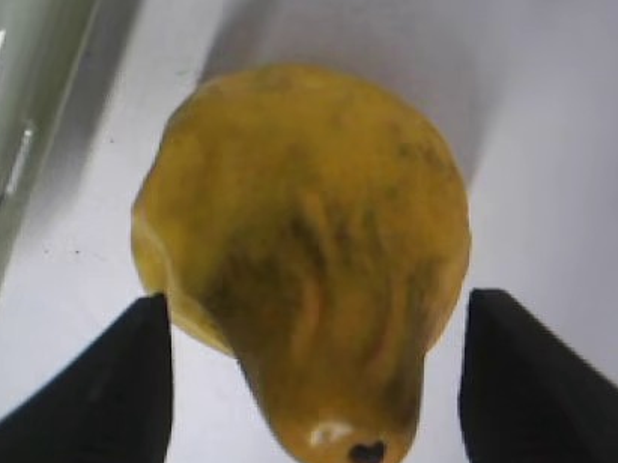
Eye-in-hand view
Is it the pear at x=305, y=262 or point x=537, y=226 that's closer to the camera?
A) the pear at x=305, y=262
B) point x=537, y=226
A)

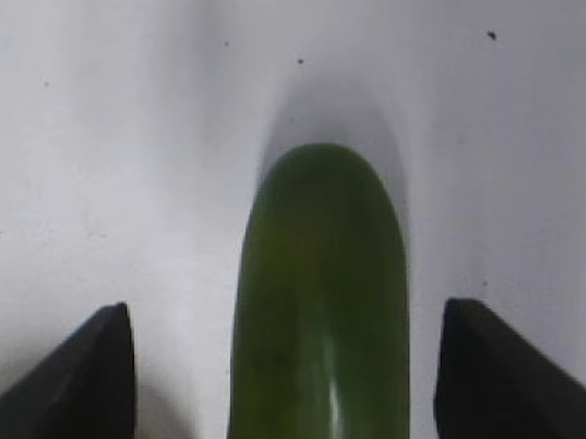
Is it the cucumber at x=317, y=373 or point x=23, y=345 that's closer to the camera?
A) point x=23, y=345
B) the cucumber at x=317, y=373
B)

